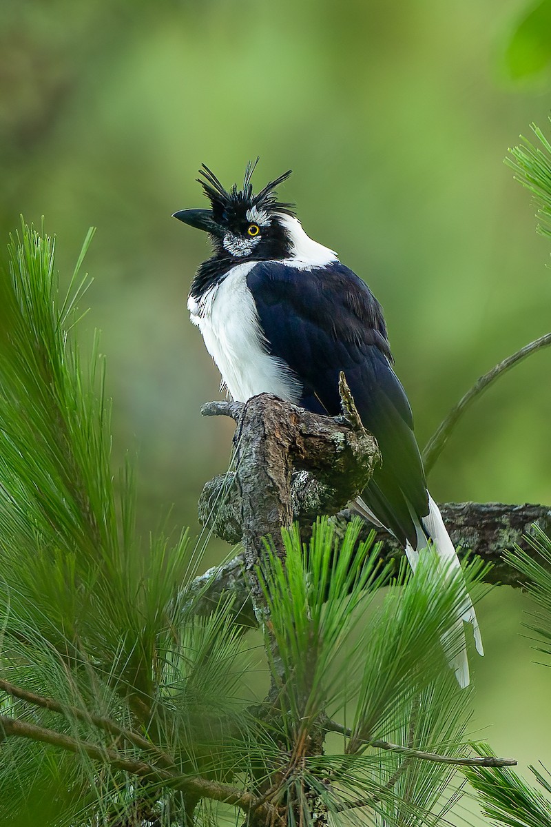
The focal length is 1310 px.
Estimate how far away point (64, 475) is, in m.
0.466
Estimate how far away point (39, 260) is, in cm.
46.7
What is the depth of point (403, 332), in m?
0.968
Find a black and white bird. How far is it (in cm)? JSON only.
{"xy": [306, 350], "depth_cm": 76.8}
